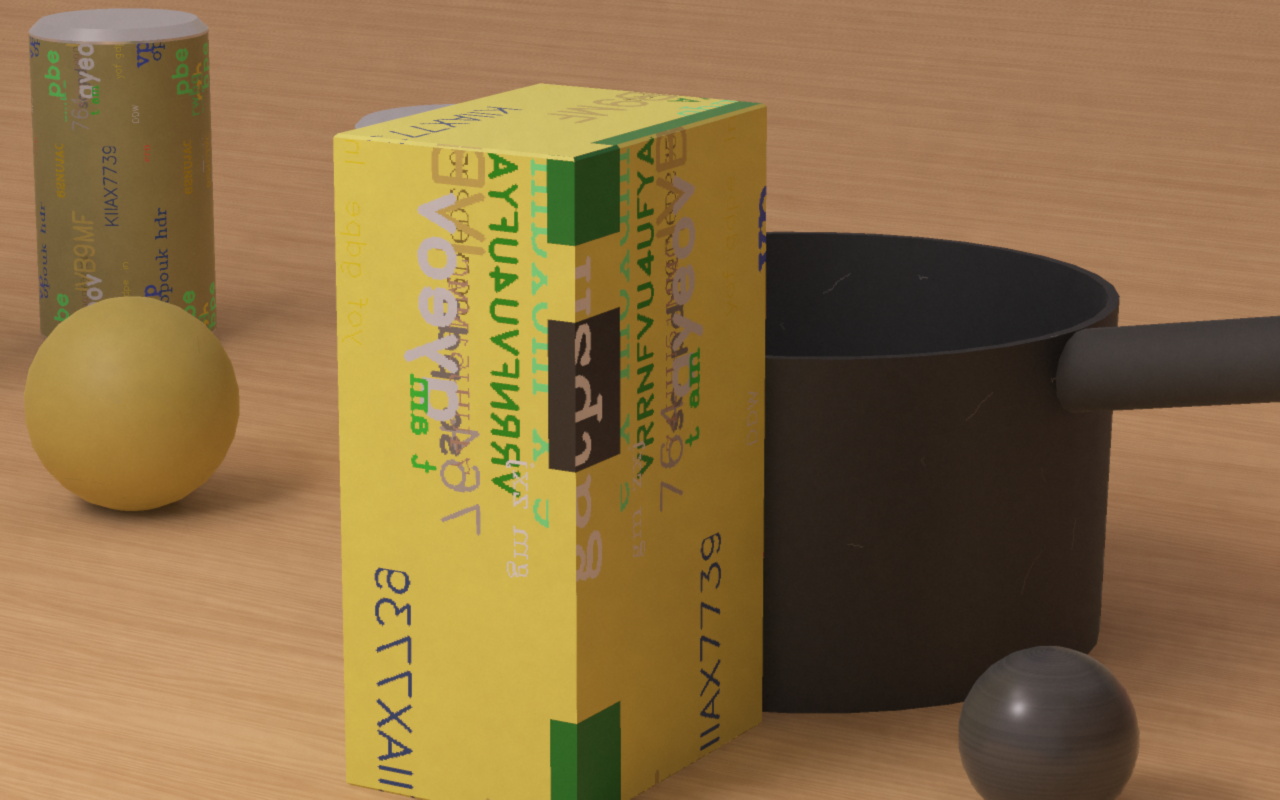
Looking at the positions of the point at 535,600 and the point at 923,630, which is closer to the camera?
the point at 535,600

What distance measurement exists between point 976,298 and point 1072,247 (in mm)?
492

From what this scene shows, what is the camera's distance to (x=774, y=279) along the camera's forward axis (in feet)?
3.546

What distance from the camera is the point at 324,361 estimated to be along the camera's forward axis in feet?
4.383

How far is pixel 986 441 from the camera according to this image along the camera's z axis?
0.934 metres

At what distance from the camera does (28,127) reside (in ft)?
6.076

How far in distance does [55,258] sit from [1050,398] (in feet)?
1.680

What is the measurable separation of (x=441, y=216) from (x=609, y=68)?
4.010ft

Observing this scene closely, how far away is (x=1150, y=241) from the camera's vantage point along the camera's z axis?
1.559m

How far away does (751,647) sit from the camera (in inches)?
36.31

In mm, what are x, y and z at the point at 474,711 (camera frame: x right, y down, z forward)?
(-39, 74, 863)

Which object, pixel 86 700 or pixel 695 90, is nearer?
pixel 86 700

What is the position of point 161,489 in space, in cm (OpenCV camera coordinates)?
(-14.7, 2.8, 111.4)

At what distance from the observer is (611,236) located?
83.6cm

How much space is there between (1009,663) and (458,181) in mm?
171

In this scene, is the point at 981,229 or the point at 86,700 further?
the point at 981,229

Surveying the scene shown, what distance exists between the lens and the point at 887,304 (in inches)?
42.43
